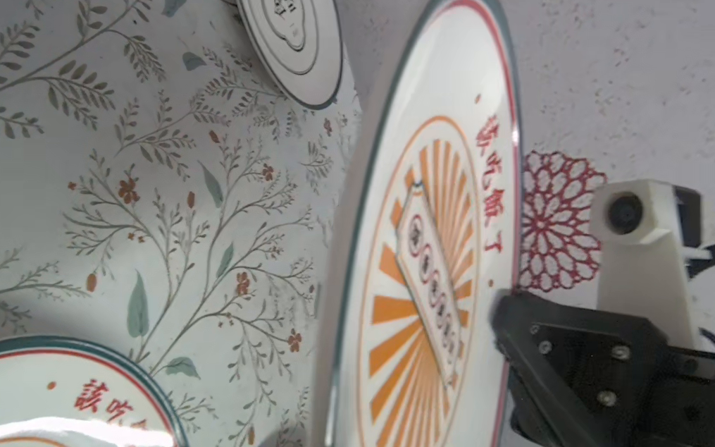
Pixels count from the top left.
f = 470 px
distance camera the surface at (0, 15)
=> 0.192 m
From the camera, how far is the surface at (647, 84)?
=> 0.540 m
Which sits closer to the camera, the surface at (85, 133) or the surface at (512, 87), in this frame?
=> the surface at (512, 87)
From this vantage point, how far off is the surface at (188, 71)?
=> 0.300 m
how far past the surface at (30, 180) is the surface at (177, 328), depth-wise
=> 0.067 m
